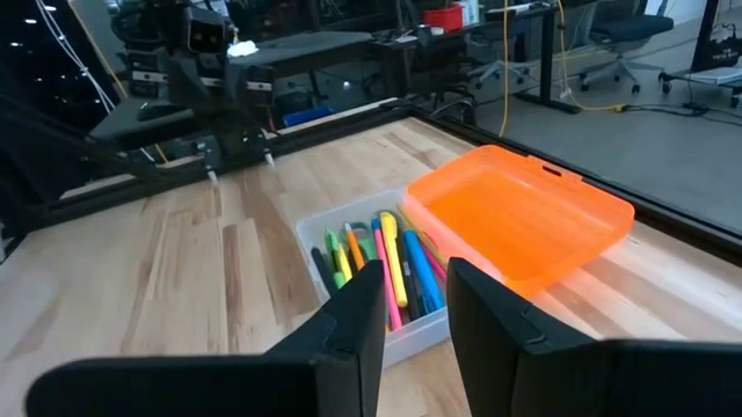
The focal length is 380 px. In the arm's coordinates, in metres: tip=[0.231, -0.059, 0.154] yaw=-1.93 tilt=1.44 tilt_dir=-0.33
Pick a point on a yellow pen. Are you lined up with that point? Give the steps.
Yellow pen: pixel (387, 218)
Where the gripper would land, going straight down: below the picture
Gap right in the picture ≈ -0.027 m
Gap up in the picture ≈ 0.275 m
Picture right, in the arm's axes = (cos(yaw), sin(yaw)) = (cos(-1.93), sin(-1.93)) = (-0.352, -0.936)
Picture up, in the arm's axes = (-sin(yaw), cos(yaw)) = (0.936, -0.352)
Move = gap right × picture right + gap up × picture up = -0.027 × (-0.352, -0.936) + 0.275 × (0.936, -0.352) = (0.267, -0.072) m
Goal = tip + move = (0.231, -0.059) + (0.267, -0.072) = (0.498, -0.131) m
Distance to move = √(0.267² + (-0.072)²) = 0.277 m
Lined up (within 0.02 m)? 0.277 ≥ 0.02, so no
